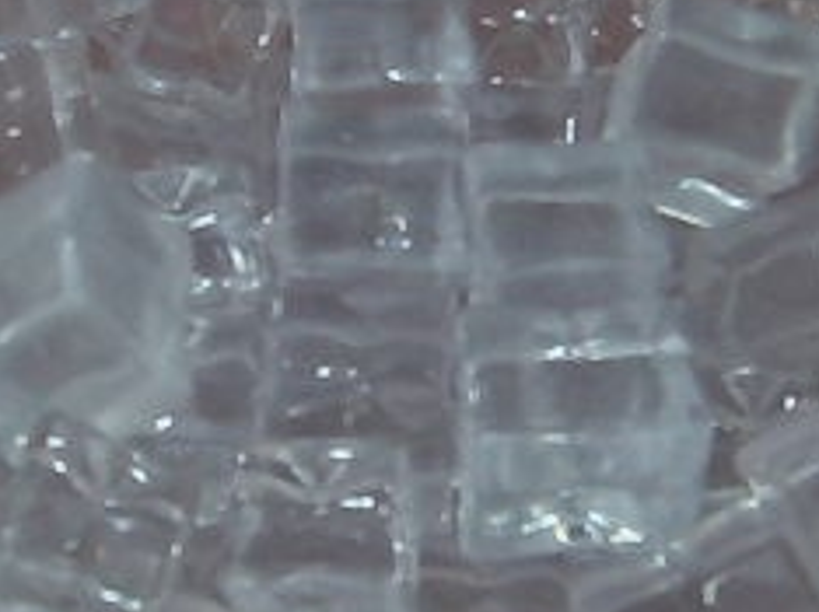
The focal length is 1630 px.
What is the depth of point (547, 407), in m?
0.176
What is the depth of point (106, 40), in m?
0.211
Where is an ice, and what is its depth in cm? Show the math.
Location: (64, 278)
Opposite edges: (51, 412), (60, 161)
Size in pixels = sqrt((60 - 51)^2 + (412 - 161)^2) = 251 px
True size ≈ 2.8 cm
Depth = focal length * true size / size in pixels = 1630 * 2.8 / 251 = 18.2 cm
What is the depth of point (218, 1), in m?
0.220
